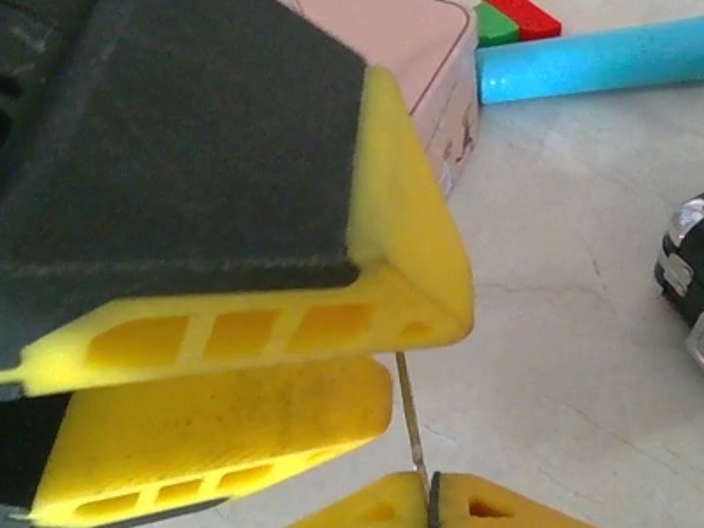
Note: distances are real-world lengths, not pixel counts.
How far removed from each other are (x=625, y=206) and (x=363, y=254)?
0.313m

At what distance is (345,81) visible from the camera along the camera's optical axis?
0.089 metres

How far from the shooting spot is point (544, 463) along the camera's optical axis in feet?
0.955

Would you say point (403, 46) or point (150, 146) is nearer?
point (150, 146)

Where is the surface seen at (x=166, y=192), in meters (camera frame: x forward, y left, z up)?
(0.069, 0.018, 0.007)

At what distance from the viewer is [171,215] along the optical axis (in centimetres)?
6.7

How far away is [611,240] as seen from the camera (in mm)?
342

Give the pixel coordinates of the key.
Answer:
(412, 421)

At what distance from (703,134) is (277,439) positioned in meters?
0.335

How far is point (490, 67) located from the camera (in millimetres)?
381

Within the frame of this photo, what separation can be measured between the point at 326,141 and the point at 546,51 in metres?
0.330

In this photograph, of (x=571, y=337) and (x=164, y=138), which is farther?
(x=571, y=337)

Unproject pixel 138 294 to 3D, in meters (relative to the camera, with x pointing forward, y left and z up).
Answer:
(0.065, 0.019, -0.003)

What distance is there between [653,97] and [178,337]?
15.04 inches

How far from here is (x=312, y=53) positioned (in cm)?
9.0

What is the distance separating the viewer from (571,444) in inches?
11.55

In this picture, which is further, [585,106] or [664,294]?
[585,106]

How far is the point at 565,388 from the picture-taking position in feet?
1.006
